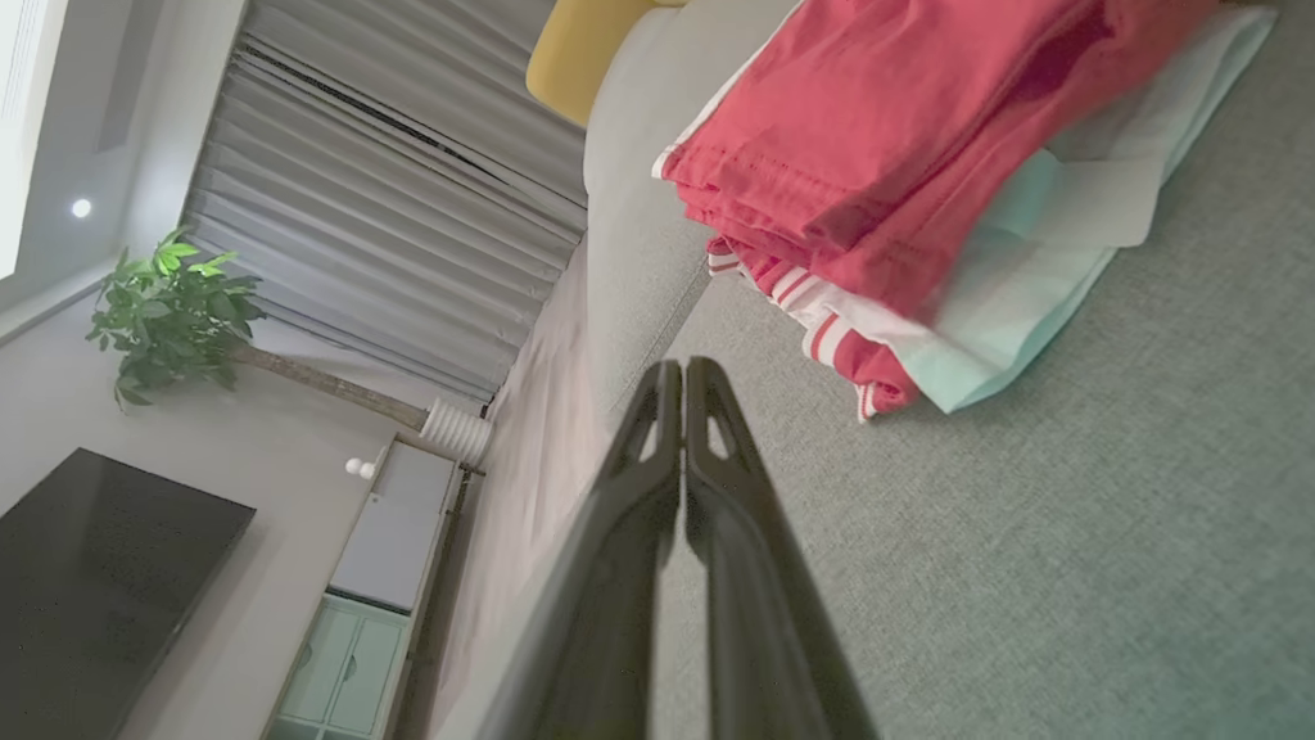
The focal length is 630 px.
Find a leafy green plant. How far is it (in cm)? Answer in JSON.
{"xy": [177, 307], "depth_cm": 282.9}
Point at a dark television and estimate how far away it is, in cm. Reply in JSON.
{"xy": [17, 654], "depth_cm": 177.6}
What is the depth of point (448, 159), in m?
3.520
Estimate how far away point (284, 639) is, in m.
2.338
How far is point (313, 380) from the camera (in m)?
3.254
